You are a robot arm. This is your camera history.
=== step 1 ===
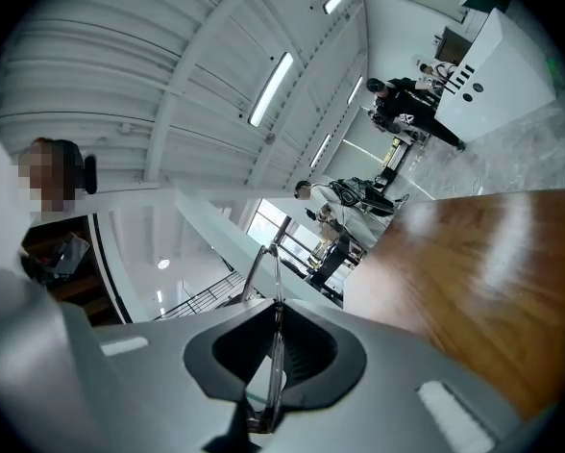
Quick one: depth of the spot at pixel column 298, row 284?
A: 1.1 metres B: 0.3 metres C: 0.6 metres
A: 1.1 metres
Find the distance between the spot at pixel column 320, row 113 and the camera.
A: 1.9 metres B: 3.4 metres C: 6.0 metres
B: 3.4 metres
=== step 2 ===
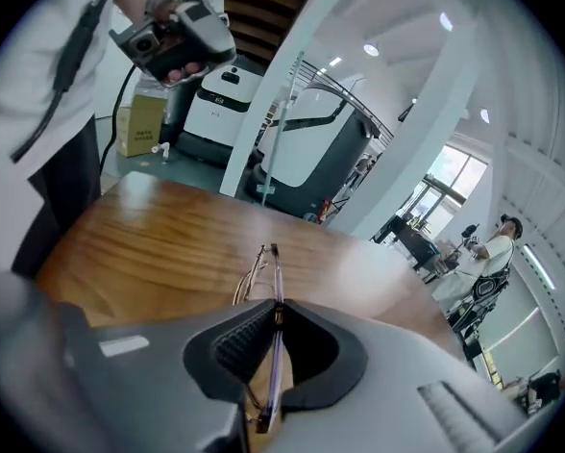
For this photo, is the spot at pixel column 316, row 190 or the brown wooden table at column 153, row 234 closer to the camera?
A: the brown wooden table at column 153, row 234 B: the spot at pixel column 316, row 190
A: the brown wooden table at column 153, row 234
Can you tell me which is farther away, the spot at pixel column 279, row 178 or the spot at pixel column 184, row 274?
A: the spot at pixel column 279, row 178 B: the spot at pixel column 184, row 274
A: the spot at pixel column 279, row 178
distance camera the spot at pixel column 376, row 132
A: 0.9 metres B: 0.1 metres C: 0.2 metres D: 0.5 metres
A: 0.9 metres
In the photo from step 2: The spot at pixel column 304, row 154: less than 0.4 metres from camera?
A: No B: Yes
A: No
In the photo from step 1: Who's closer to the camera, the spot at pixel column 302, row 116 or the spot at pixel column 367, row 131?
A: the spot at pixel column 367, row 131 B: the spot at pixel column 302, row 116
B: the spot at pixel column 302, row 116
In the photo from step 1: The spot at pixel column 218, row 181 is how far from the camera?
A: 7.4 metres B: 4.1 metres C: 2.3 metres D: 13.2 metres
C: 2.3 metres
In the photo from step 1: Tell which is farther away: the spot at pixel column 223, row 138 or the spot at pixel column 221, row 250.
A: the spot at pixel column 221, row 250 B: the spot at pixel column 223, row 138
B: the spot at pixel column 223, row 138
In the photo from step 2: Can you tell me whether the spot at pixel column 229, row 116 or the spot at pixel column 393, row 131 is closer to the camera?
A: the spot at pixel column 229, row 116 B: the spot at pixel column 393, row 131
A: the spot at pixel column 229, row 116
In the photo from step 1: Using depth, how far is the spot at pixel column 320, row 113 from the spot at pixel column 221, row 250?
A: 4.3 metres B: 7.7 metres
A: 4.3 metres
